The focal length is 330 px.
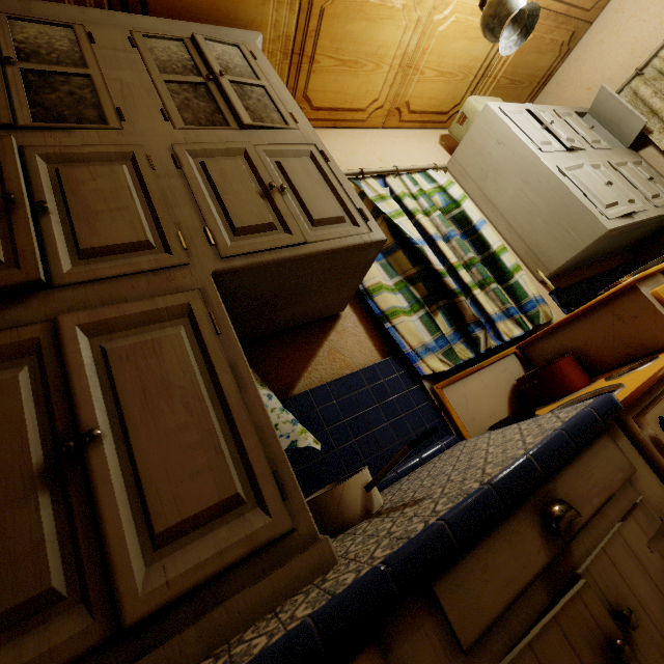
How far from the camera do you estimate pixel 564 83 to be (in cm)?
284

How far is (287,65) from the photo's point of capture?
185cm

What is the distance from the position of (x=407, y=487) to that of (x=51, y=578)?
842 millimetres

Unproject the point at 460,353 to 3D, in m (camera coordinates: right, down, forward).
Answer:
(0.62, 0.10, 1.61)

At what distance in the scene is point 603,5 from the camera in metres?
2.49

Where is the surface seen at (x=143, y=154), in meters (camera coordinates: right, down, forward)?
(-0.57, -0.54, 1.01)

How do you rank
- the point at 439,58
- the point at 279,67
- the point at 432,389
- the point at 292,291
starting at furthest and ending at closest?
the point at 439,58 → the point at 279,67 → the point at 432,389 → the point at 292,291

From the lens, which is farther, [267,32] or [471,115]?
[471,115]

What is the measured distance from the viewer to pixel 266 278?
102cm

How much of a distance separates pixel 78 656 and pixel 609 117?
12.6 ft

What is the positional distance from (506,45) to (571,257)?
3.85ft

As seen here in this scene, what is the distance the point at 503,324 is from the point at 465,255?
0.46 metres

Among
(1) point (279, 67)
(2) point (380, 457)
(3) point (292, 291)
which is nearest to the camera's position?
(3) point (292, 291)

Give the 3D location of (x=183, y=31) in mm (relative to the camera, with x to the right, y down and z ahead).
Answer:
(-633, -1277, 1411)

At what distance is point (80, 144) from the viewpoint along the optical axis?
96 centimetres

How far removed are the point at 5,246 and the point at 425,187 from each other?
211cm

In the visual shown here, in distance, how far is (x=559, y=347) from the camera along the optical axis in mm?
1561

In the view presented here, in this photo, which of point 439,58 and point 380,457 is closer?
point 380,457

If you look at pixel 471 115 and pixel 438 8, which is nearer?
pixel 438 8

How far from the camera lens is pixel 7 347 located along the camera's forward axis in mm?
658

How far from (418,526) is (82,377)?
27.8 inches

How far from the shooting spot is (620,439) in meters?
0.83

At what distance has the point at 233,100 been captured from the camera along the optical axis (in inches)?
49.3
